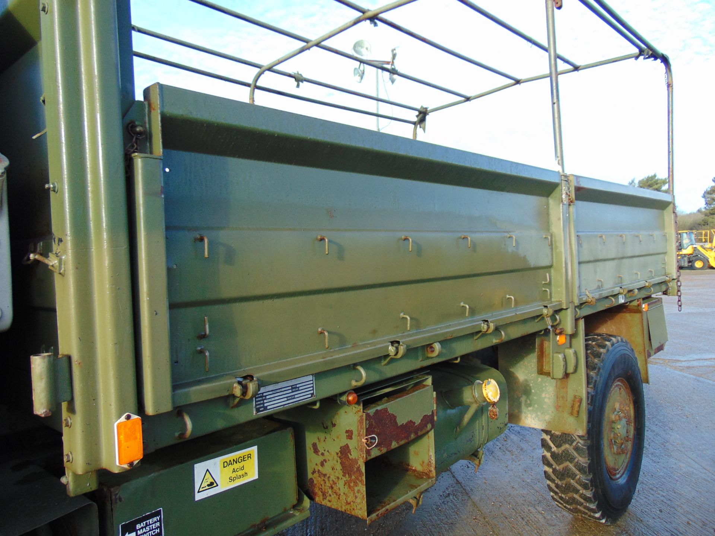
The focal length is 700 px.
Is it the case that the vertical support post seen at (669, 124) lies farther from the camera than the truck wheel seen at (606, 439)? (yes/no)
Yes.
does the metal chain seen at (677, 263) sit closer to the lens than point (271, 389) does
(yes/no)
No.
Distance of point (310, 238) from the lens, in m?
That's 2.327 m.
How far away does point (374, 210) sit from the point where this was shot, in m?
It's roughly 2.548 m from the lens.
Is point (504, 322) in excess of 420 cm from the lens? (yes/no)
No.
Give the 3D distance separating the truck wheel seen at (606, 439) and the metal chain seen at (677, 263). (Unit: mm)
About 1901 mm, straight-line.
